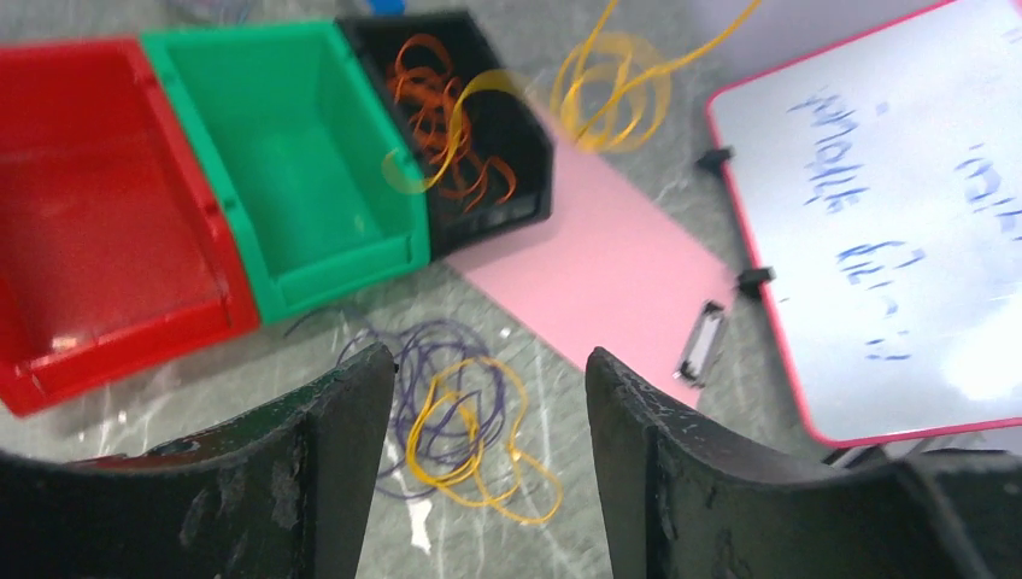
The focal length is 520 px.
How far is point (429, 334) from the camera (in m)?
0.392
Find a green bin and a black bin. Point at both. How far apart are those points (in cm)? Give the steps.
Green bin: pixel (282, 113), depth: about 40.1 cm
Black bin: pixel (509, 133), depth: about 43.4 cm
Difference across the image: about 17.6 cm
Depth difference = 43.4 - 40.1 = 3.3 cm
Straight-line distance = sqrt(difference across the image^2 + depth difference^2) = sqrt(17.6^2 + 3.3^2) = 17.9 cm
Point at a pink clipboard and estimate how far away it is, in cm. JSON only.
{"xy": [601, 276], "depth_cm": 48.2}
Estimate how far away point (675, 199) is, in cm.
56.9
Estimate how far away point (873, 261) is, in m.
0.484
